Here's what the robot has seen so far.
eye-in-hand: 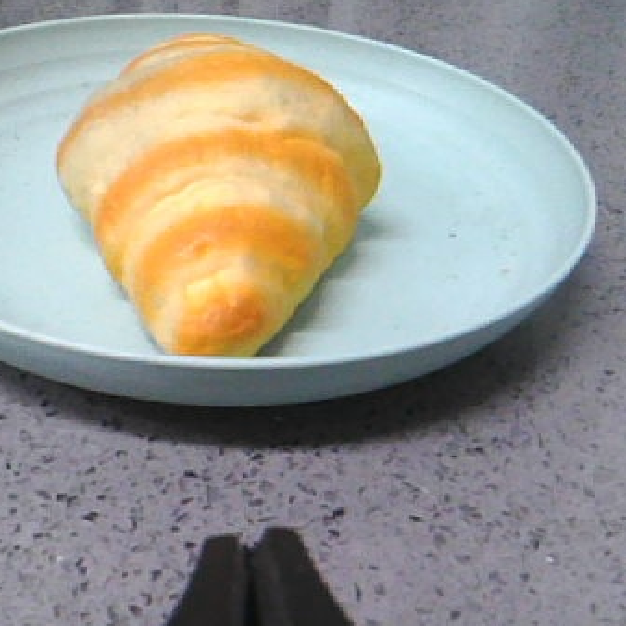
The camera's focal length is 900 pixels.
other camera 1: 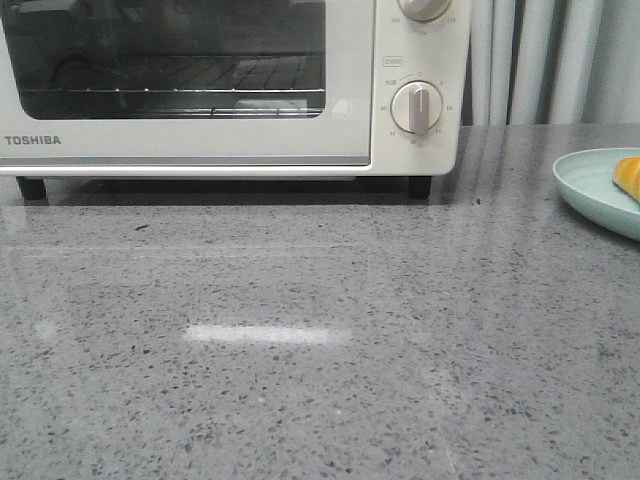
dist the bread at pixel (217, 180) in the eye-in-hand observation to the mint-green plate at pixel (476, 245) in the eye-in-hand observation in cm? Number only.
9
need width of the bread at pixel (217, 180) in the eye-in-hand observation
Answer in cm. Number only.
8
